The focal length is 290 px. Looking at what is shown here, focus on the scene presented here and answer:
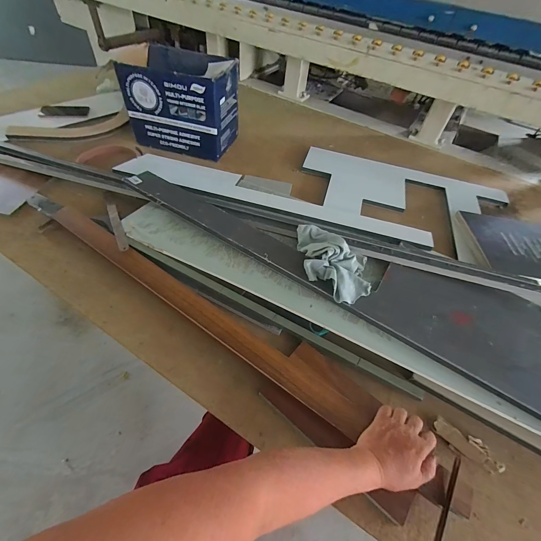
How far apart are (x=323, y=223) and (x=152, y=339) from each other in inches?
19.73

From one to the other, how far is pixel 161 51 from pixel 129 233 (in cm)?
64.1

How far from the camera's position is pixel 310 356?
54.3 cm

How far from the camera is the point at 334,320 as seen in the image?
552 millimetres

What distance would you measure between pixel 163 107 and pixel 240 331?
746 millimetres

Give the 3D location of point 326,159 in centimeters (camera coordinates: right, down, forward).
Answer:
(19.2, -38.3, 98.7)

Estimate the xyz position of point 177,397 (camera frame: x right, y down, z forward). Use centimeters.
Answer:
(-32.8, 44.7, 100.4)

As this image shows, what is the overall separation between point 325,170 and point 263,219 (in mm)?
382

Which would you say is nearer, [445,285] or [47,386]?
[445,285]

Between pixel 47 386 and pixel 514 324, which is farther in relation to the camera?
pixel 47 386

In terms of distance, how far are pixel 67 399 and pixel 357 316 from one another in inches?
42.38

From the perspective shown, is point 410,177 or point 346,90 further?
point 346,90

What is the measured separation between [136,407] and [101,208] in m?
0.69

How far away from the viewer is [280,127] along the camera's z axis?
1.15 m

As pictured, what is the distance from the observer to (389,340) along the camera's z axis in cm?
54.0

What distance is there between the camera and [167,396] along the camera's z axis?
3.292ft

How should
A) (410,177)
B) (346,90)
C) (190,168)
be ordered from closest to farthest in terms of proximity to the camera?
1. (190,168)
2. (410,177)
3. (346,90)

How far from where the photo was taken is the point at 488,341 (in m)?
0.54

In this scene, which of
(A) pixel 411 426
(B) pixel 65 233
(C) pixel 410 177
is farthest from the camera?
(C) pixel 410 177

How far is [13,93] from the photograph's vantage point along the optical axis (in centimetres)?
117.6

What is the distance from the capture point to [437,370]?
51.5 cm

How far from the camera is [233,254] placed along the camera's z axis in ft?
2.08

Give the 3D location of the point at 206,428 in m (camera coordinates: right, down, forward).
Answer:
(-0.126, 0.312, 0.565)
